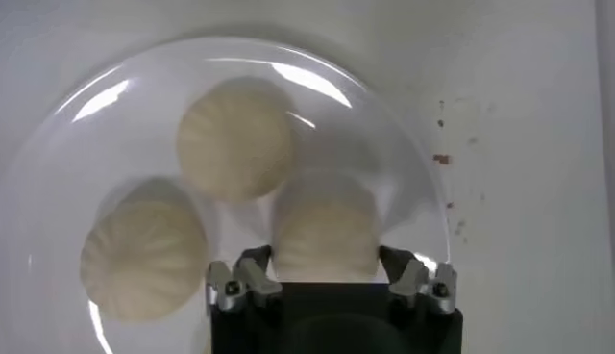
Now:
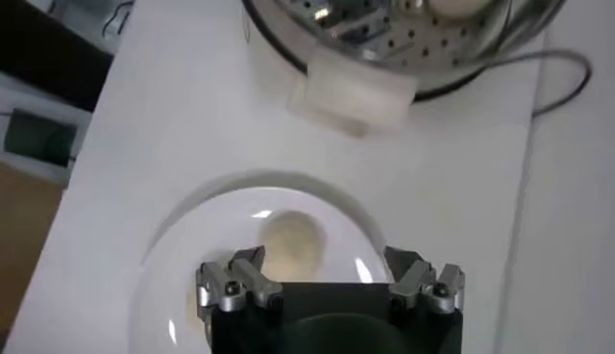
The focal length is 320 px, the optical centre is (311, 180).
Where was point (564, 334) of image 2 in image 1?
out of view
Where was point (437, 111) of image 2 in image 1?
out of view
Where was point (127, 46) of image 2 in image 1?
out of view
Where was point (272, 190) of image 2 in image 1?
[175, 52]
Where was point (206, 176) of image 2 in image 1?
[68, 72]
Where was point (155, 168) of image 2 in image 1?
out of view
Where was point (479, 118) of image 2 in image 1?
out of view
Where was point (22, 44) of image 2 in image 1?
out of view
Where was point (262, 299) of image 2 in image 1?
on the gripper
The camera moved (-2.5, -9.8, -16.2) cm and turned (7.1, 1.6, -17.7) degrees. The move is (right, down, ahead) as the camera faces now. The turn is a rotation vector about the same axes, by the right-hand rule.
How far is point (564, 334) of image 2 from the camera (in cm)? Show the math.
Match in image 1: out of view, so can't triangulate
Depth: about 44.7 cm
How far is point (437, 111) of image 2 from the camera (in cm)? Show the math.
Match in image 1: out of view, so can't triangulate
Depth: about 45.7 cm
